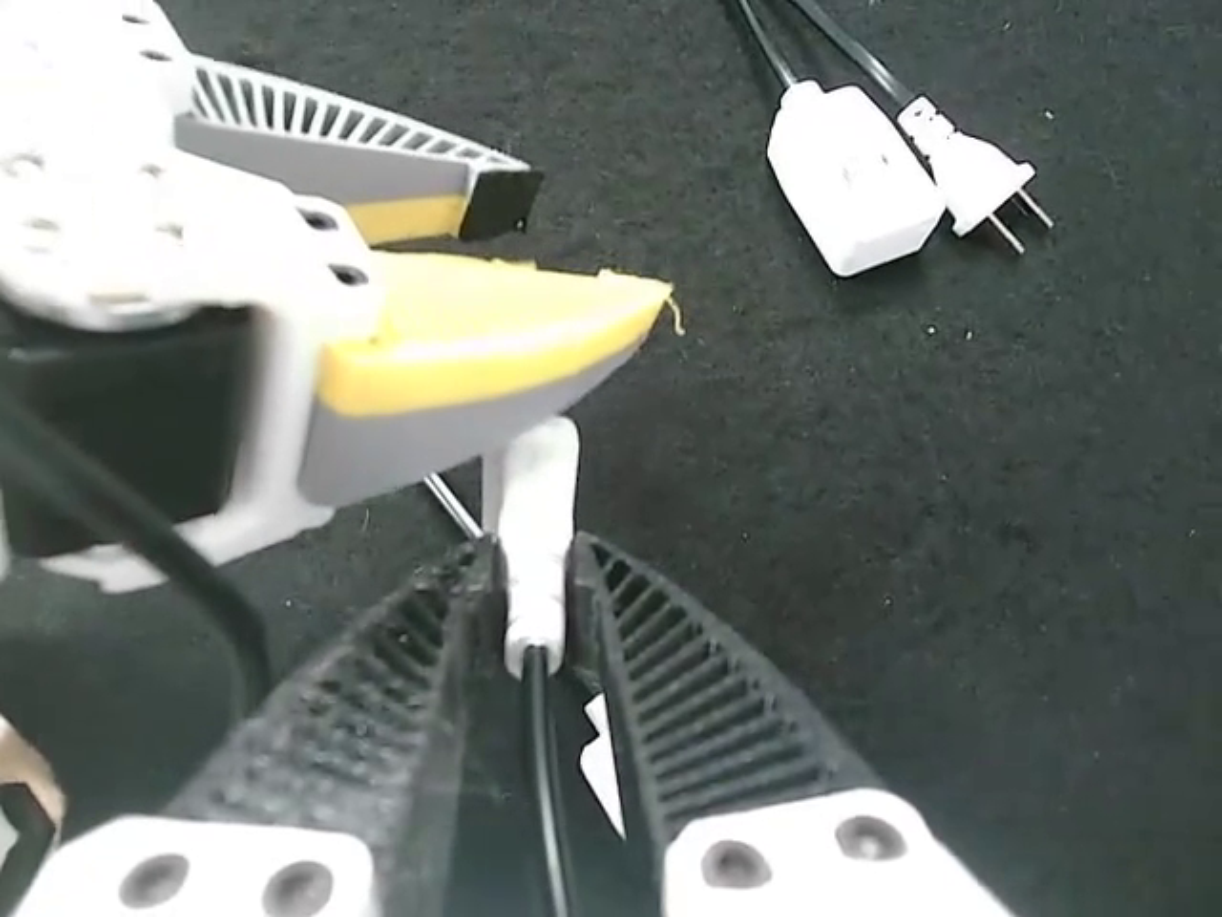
[INFO] the white plug at [863, 195] size along longest axis: 2.3 inches.
